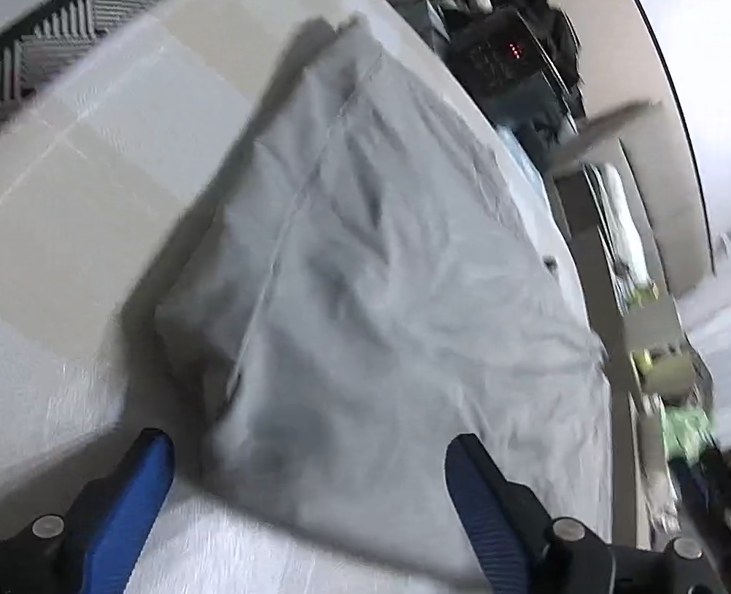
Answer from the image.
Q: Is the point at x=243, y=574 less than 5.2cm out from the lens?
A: no
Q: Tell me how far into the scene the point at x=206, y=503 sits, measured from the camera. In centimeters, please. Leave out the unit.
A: 12.9
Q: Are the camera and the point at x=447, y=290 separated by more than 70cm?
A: no
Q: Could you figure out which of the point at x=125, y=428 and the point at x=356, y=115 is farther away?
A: point at x=356, y=115
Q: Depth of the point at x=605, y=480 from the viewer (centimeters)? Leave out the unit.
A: 50.4
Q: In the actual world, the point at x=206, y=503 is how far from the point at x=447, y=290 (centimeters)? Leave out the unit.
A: 18.7
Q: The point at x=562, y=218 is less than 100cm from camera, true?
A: no
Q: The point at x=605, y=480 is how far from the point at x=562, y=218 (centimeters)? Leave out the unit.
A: 212.0
